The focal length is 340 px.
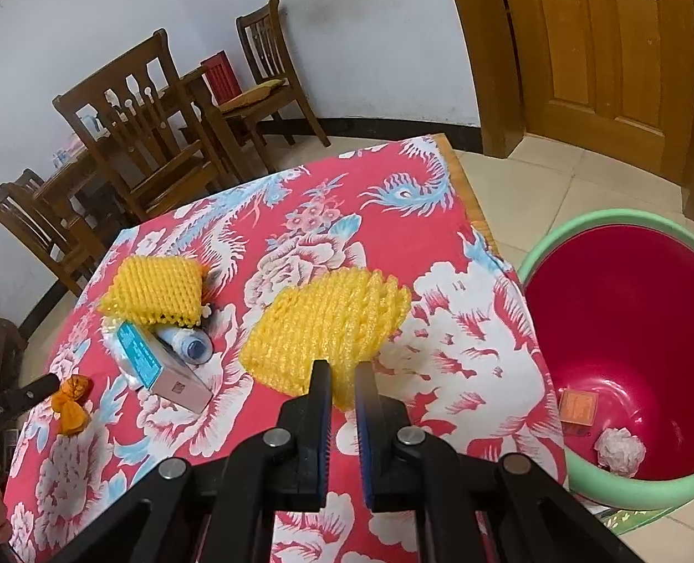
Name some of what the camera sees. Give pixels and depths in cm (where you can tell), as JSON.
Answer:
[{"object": "small orange card", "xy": [579, 407], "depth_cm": 32.0}, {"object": "teal-and-white carton", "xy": [162, 368], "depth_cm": 18.8}, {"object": "yellow foam-net fruit sleeve", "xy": [326, 330]}, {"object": "small bottle", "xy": [190, 344], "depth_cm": 23.6}, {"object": "counter", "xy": [462, 299], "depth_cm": 21.4}, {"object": "crumpled white paper ball", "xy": [621, 450]}]

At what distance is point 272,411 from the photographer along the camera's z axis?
20.2cm

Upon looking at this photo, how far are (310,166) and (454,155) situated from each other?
18.5 centimetres

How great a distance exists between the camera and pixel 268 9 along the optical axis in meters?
1.316

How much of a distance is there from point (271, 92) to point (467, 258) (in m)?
1.713

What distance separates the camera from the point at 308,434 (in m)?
0.080

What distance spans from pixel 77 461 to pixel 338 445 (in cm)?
26.3

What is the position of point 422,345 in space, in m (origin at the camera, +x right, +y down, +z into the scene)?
(0.046, 0.039, 0.202)

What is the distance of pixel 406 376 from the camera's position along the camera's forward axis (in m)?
0.191

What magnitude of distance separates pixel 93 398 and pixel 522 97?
65.88 inches

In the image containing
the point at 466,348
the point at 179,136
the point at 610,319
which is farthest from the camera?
the point at 179,136

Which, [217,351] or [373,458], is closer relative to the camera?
[373,458]

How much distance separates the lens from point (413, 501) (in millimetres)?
65

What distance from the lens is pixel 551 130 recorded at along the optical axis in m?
1.197

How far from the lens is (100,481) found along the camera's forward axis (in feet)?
0.629

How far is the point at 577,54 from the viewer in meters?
0.863

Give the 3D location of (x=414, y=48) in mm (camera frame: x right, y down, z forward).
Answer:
(281, -964, 1149)

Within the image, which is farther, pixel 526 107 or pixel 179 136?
pixel 526 107
